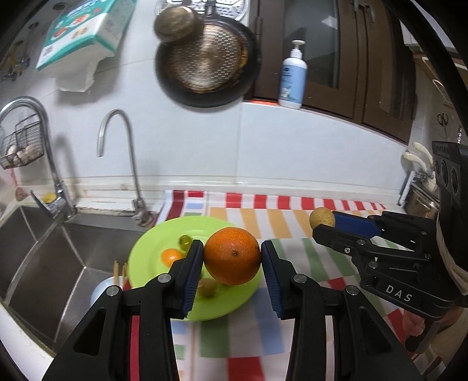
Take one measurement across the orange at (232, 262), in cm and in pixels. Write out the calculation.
Actual size ≈ 4.2 cm
Endpoints: (232, 226), (232, 286)
Size in pixels = 286 - 226 = 60 px
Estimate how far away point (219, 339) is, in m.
0.176
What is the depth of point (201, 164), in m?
0.432
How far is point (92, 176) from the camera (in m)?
0.418
